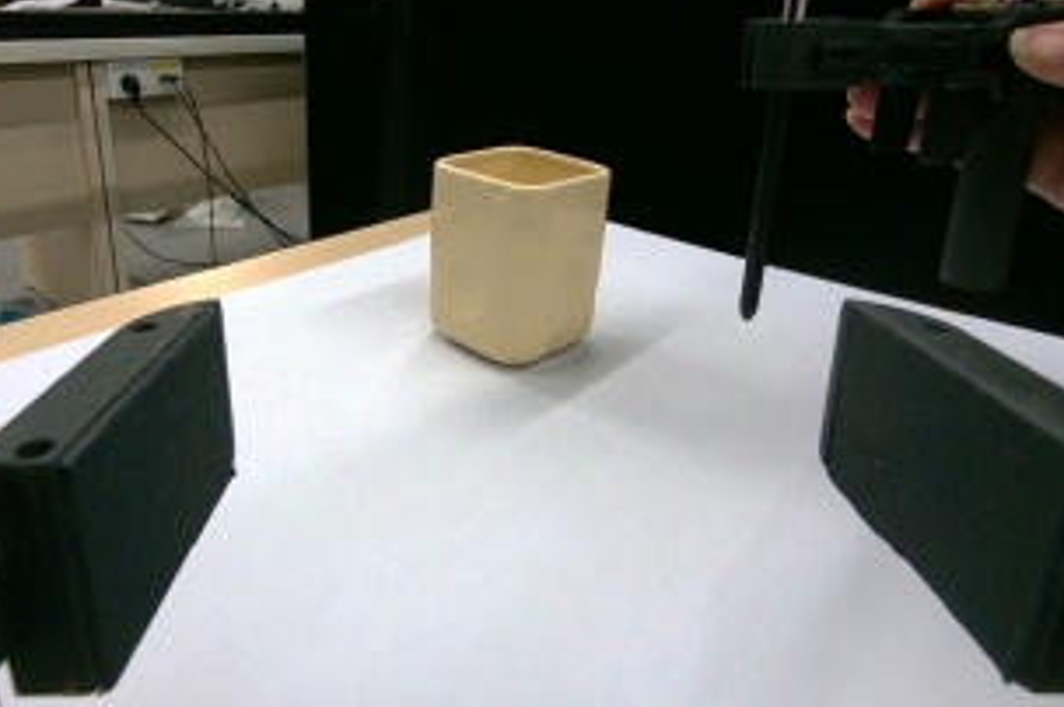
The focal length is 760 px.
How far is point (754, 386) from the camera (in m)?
0.437
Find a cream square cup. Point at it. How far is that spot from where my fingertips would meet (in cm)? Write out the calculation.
Where the fingertips would meet: at (537, 330), depth ≈ 11.2 cm
Cream square cup: at (516, 222), depth ≈ 40.1 cm
Ahead = object depth − fingertip depth = 40.1 − 11.2 = 28.9 cm
Right of the fingertips ≈ 1.6 cm
Down from the fingertips ≈ -4.0 cm
Straight-line distance = √(ahead² + right² + down²) = √(28.9² + 1.6² + (-4.0)²) = 29.2 cm
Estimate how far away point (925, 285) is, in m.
1.026
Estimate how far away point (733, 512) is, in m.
0.330
